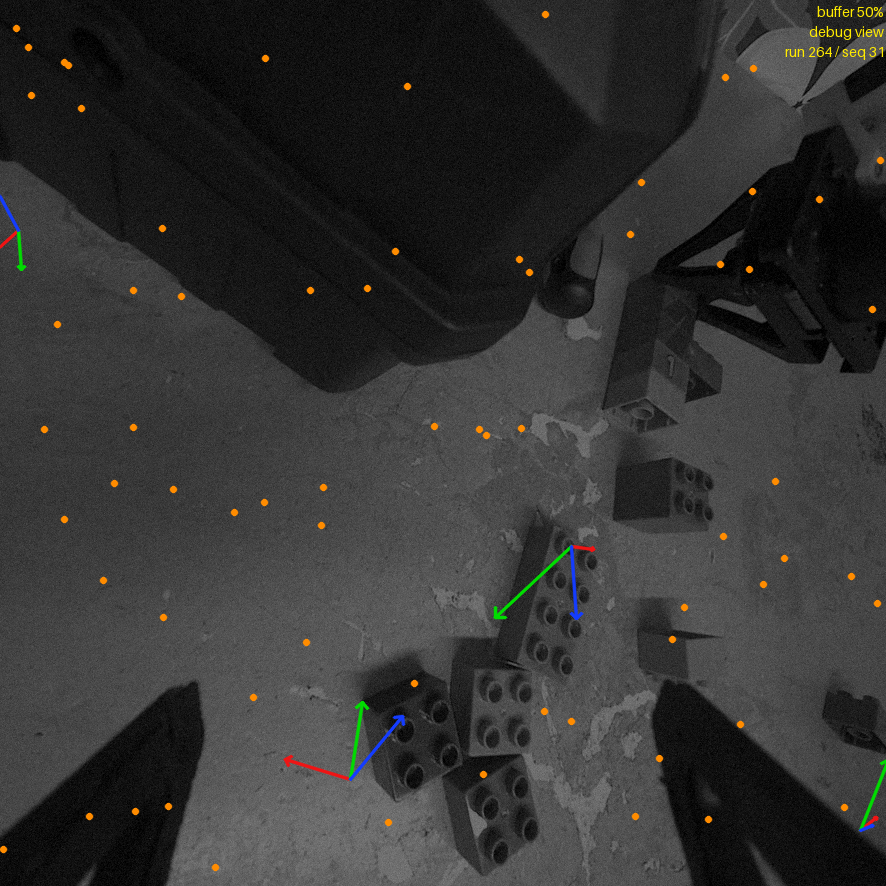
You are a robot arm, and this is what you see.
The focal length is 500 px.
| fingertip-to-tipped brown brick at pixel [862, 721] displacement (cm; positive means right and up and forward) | (29.4, -23.1, 15.8) |
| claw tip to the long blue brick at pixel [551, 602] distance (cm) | 15.5 |
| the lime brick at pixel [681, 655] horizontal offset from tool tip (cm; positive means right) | 13.0 |
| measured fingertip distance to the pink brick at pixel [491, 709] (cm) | 13.4 |
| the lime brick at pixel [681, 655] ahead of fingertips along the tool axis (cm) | 12.2 |
